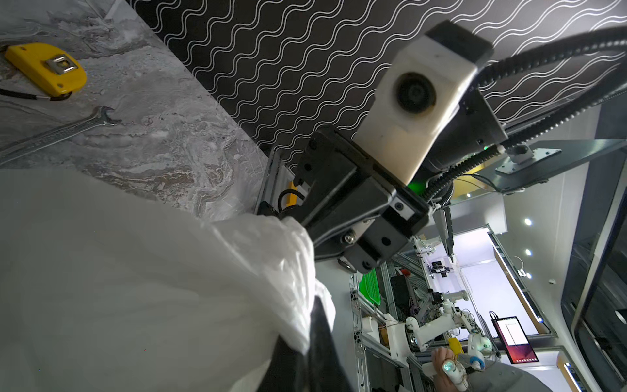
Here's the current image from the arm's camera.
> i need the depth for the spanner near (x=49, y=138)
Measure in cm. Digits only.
27
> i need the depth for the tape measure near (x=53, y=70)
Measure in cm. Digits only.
28
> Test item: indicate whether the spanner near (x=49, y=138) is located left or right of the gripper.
left
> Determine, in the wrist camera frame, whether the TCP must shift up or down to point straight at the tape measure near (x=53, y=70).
up
